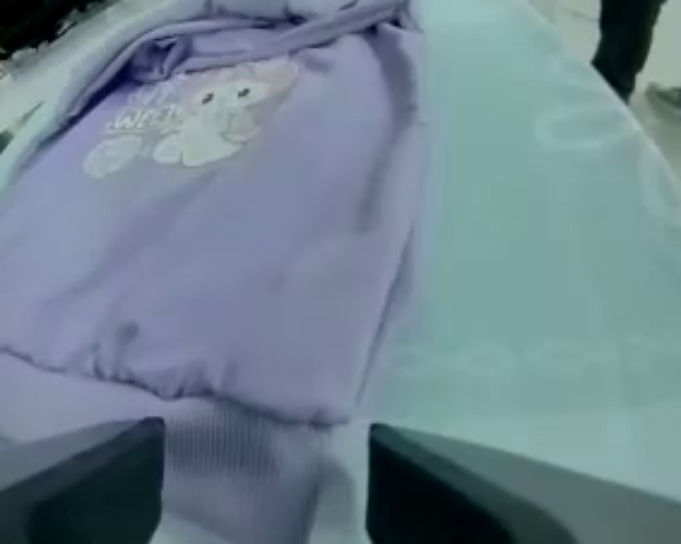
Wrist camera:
Say the depth of the spot at [340, 56]. Report lengths in centimeters.

approx. 24.0 centimetres

Work out how far the spot at [18, 232] is from the camera's viewpoint. Report lengths in centimeters.

approx. 21.1 centimetres

How much distance separates the camera from the spot at [224, 436]? Report lengths in centimeters.

approx. 12.0 centimetres

Is the spot at [393, 167] nearer the camera than the spot at [244, 104] is? True or false?

true

Check: the spot at [275, 511] nearer than 20 centimetres to camera? True or false?

true

Find the real distance, not the image one, between the spot at [275, 511] and the spot at [393, 167]. Report lengths in centimeters.

approx. 14.6 centimetres

How long would a straight line from the spot at [224, 436] to the spot at [340, 56] be? Report lengths in centimeters.

approx. 25.2 centimetres

